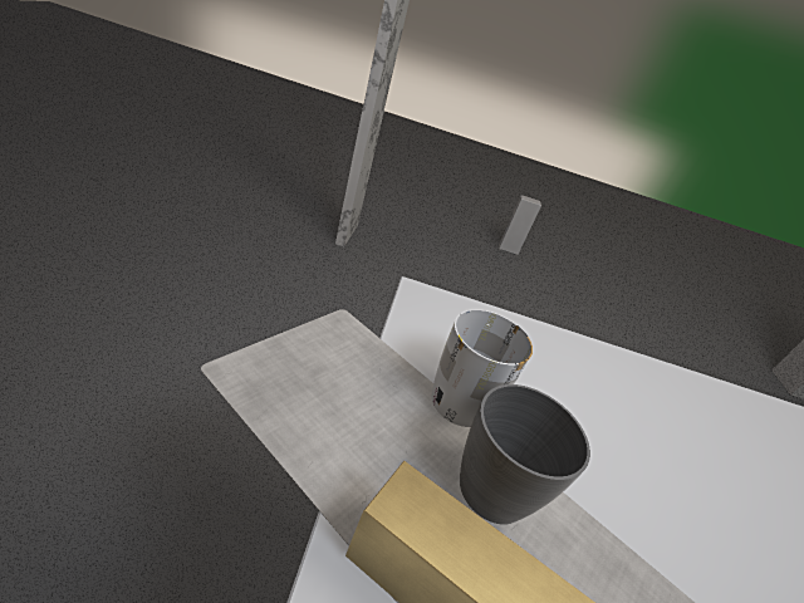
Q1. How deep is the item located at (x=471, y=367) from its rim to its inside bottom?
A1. 0.101 m

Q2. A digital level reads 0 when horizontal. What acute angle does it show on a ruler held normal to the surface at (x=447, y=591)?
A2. 0 degrees

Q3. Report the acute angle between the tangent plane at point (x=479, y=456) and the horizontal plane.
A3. 85 degrees

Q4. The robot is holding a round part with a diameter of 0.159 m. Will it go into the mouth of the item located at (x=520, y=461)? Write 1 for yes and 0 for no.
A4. 0

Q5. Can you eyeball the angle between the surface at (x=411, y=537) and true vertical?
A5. 90 degrees

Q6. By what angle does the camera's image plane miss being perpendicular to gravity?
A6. 56 degrees

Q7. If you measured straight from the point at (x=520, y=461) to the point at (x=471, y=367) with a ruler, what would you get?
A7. 0.112 m

